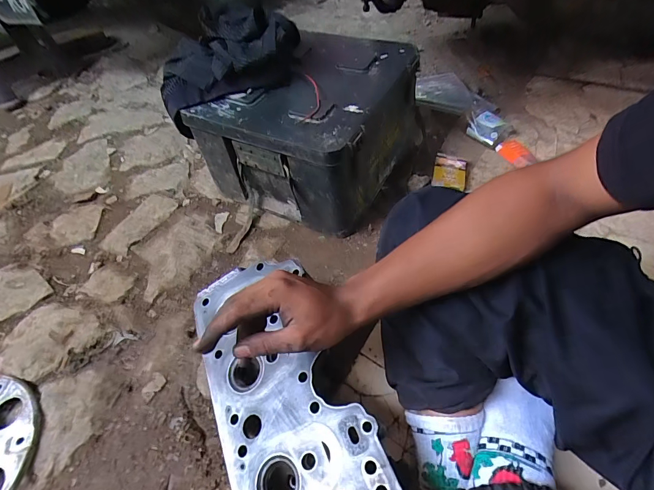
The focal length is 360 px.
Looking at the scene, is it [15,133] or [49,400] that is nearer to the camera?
[49,400]

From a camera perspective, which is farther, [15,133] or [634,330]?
[15,133]

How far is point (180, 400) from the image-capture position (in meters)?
0.559

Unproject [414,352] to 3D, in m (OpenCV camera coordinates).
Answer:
(0.106, 0.129, 0.438)

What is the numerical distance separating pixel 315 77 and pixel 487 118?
17.54 inches

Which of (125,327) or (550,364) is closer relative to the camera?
(550,364)

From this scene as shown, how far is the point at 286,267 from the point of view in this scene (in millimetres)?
505

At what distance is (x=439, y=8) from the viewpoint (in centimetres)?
73.5

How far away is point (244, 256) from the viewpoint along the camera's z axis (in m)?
0.748

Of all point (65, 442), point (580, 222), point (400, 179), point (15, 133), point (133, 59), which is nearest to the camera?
point (580, 222)

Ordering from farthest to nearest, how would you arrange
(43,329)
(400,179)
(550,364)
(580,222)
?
(400,179)
(43,329)
(550,364)
(580,222)

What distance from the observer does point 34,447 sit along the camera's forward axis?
20.77 inches

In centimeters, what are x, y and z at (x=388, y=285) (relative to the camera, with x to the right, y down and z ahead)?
(6.2, 4.1, 36.7)

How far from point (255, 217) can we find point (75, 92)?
0.968 metres

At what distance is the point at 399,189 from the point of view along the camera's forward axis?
0.833 meters

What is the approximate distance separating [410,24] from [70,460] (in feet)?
4.977

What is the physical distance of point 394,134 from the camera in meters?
0.786

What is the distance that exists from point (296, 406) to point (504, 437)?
23.3 centimetres

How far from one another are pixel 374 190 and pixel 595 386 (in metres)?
0.542

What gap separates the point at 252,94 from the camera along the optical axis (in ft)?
2.189

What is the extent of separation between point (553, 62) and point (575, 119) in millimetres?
260

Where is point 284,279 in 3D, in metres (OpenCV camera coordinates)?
(-0.041, 0.034, 0.354)

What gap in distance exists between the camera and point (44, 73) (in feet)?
4.436
